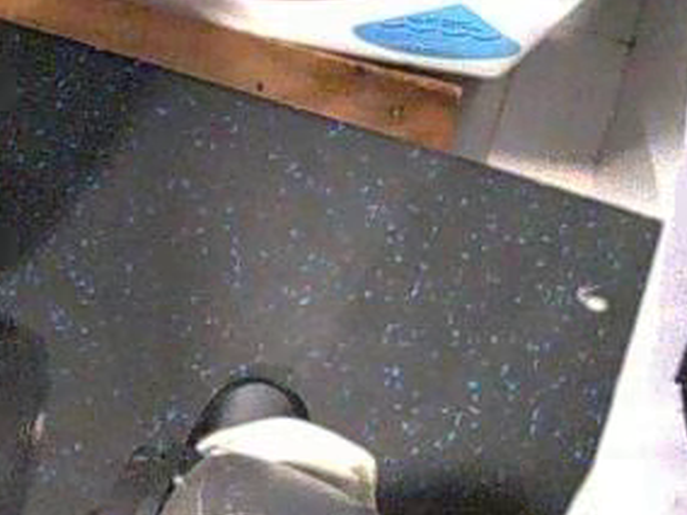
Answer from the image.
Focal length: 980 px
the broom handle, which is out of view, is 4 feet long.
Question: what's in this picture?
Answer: a blurry view looking down at a dark floor or mat with blue and white speckles, with a wooden strip and a white object with a blue patch along the top, a small pale item on the right, and a dark rounded thing with a pale band at the bottom.

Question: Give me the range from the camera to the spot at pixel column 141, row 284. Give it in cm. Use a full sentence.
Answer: From where the picture was taken, the spot at pixel column 141, row 284 is about 61.3 centimeters away.

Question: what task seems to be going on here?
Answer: unclear, maybe picking a small pale item up off the floor

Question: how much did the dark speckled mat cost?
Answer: can't tell from the photo

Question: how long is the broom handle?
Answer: 4 feet

